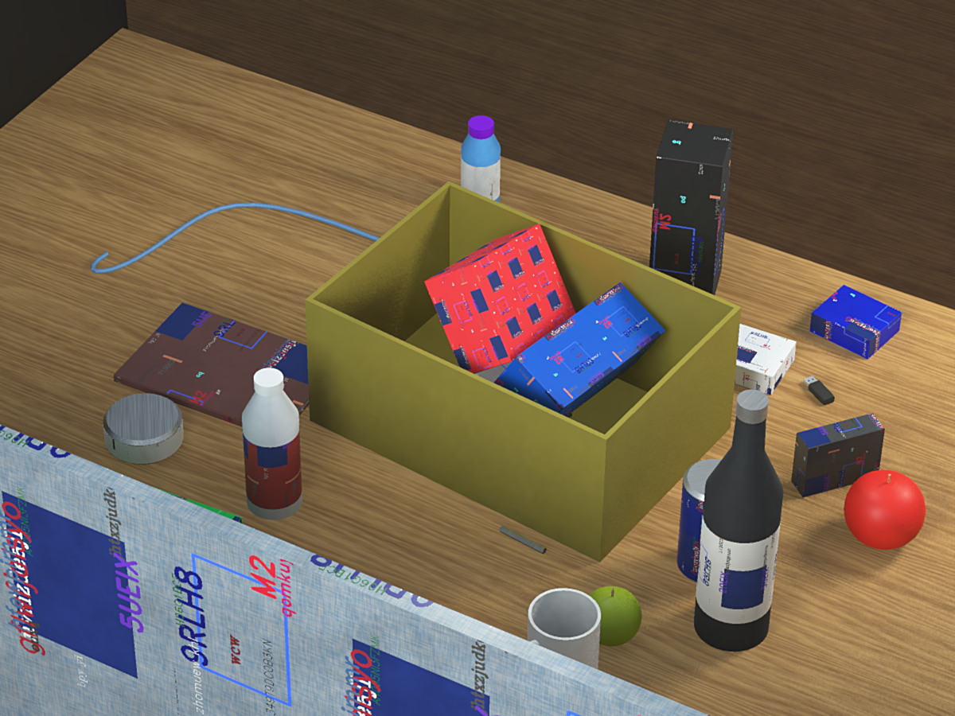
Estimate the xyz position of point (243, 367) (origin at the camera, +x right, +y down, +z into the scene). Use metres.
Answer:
(-0.260, 0.011, 3.152)

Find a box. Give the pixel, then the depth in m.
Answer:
(583, 352), 2.966 m

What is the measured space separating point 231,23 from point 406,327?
2.142 meters

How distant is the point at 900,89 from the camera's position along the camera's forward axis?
199.85 inches

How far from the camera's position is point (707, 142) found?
3.157 metres

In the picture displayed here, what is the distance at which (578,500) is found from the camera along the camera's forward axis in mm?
2901

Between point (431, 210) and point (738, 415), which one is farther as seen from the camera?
point (431, 210)

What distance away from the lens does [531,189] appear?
3.428 metres

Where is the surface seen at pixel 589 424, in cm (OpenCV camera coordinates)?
(12.2, 7.3, 309.5)

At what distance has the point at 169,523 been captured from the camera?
8.345 feet

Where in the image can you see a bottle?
[271, 449]

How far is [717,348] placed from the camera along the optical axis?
2.977 meters

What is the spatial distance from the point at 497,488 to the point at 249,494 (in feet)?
0.855

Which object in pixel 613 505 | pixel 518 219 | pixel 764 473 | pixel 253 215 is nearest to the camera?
pixel 764 473

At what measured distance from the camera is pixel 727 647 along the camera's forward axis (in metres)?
2.835

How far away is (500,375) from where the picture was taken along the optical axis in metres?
2.935

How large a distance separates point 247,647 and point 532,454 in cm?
44.4

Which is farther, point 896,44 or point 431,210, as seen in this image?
point 896,44

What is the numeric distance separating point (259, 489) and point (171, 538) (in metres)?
0.403
